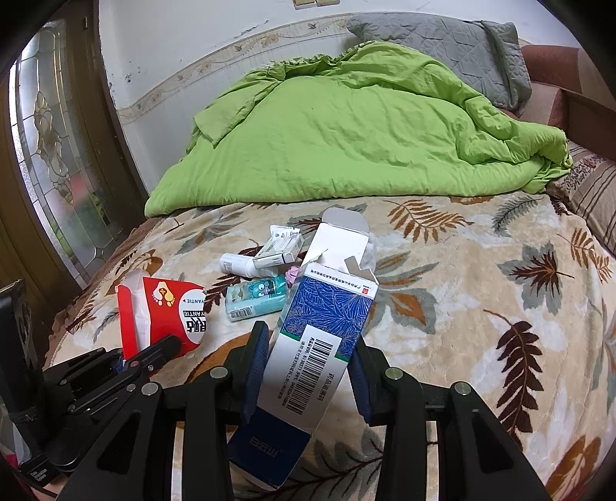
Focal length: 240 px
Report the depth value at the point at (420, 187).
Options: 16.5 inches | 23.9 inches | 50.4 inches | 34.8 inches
16.5 inches
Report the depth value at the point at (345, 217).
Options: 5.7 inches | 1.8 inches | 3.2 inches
5.7 inches
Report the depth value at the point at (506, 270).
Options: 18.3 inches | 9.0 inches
9.0 inches
